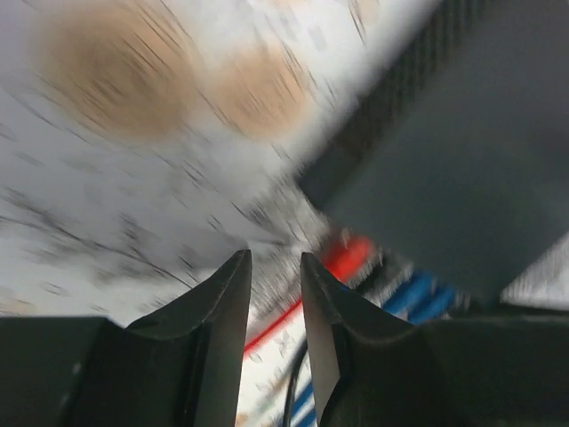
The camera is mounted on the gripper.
From where this photo was taken, how far away is the switch at pixel 462,169 in mm?
Around 137 millimeters

How far do you reckon the blue plugs at pixel 417,292 is from the red plug at pixel 351,253 in mm?
Around 51 millimeters

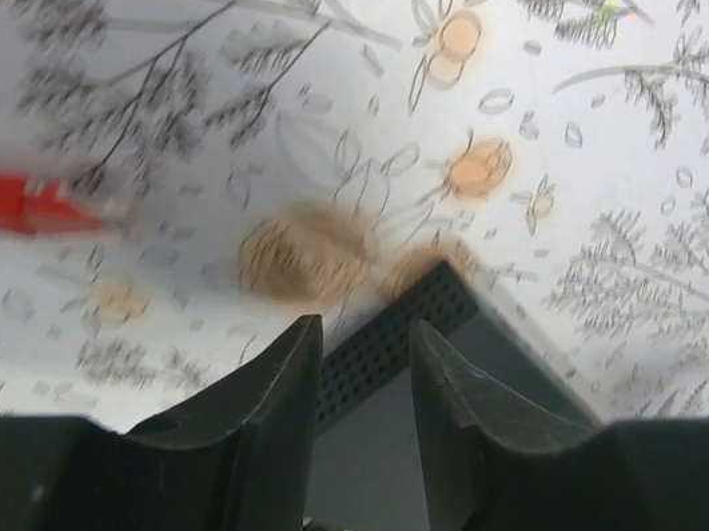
From where this photo was taken, how far away is the spot at 50,372 in mm?
Around 148 millimeters

How far do you reckon the switch at pixel 500,356 is from the spot at 409,499 in mm?
Around 75 millimeters

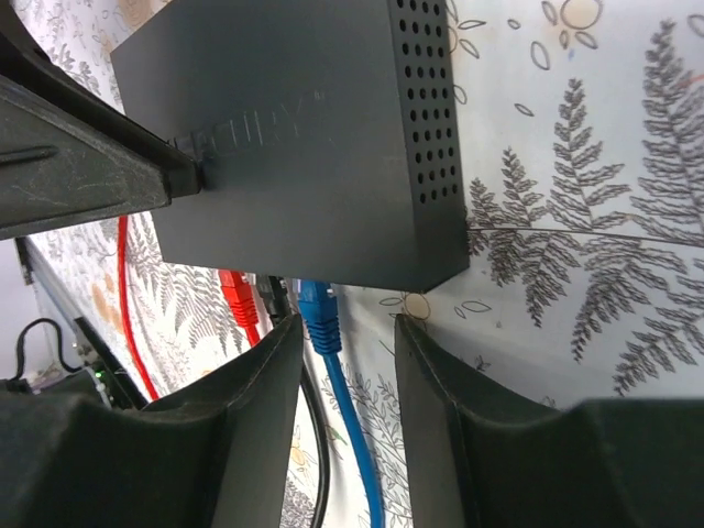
From where this photo was taken, how far away is the blue plug at pixel 319,311 in mm?
Around 156 millimeters

How far do you reckon the spot at 450,370 is from the red plug at pixel 237,295 in mm?
Around 125 millimeters

